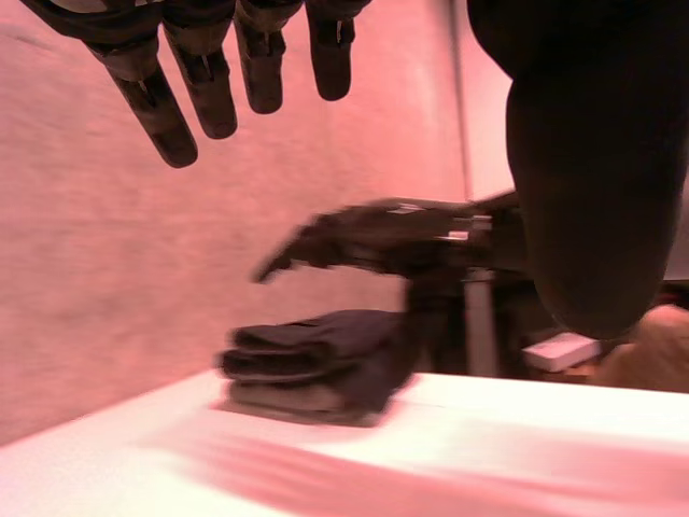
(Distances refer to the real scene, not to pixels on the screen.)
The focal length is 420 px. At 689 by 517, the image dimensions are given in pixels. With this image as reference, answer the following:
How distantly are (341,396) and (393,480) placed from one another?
130 millimetres

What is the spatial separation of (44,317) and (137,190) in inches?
10.15

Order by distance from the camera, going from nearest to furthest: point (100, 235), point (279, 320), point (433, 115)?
1. point (100, 235)
2. point (279, 320)
3. point (433, 115)

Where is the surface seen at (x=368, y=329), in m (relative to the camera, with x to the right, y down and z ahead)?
(0.030, 0.086, 0.542)

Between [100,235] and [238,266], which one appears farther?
[238,266]

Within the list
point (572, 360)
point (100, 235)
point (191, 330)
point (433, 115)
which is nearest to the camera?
point (100, 235)

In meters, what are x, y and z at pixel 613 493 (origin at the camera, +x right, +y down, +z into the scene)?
(0.212, 0.184, 0.332)

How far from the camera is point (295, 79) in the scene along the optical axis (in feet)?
3.84

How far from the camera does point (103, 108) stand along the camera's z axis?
2.295ft

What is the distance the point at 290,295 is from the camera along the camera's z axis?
3.603 feet

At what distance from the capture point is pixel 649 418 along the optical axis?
1.489 ft

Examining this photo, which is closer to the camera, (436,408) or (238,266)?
(436,408)

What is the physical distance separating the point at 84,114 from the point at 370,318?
1.837 ft

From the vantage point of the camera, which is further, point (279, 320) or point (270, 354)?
point (279, 320)

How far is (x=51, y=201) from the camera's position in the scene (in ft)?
2.05

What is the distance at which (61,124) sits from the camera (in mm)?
642

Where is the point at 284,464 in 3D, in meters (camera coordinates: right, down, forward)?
(-0.062, 0.206, 0.428)

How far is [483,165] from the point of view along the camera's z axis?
246.1 centimetres

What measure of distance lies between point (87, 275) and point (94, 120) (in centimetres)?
25.4

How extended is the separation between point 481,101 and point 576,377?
1.64 m

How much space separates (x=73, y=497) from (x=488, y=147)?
8.167ft

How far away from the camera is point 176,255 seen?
0.81 meters

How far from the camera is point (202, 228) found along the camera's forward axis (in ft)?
2.84
